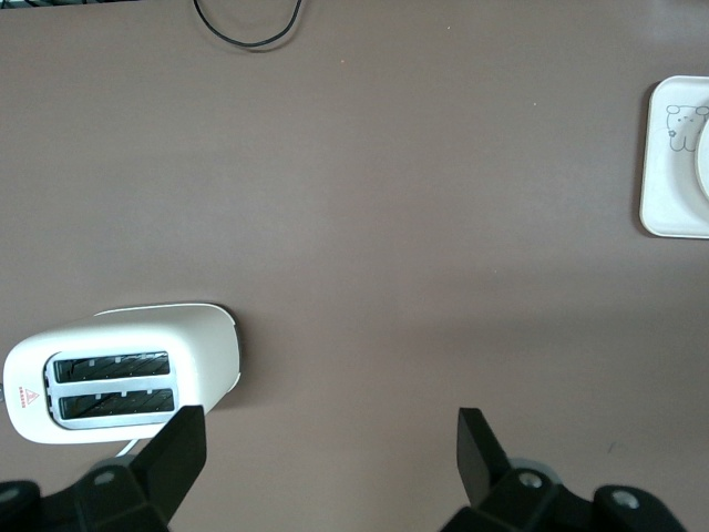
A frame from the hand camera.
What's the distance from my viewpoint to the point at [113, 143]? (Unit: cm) I'd say 60.4 centimeters.
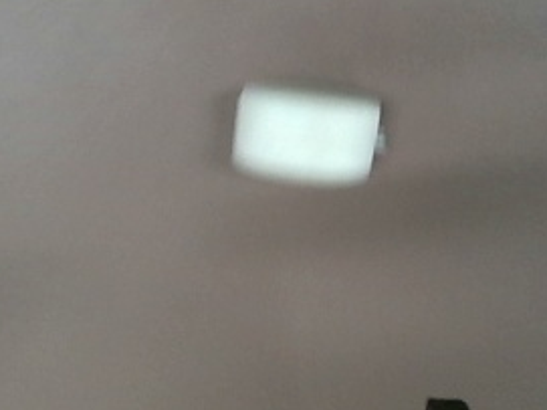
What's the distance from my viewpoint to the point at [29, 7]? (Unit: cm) I'd say 35.0 centimeters.
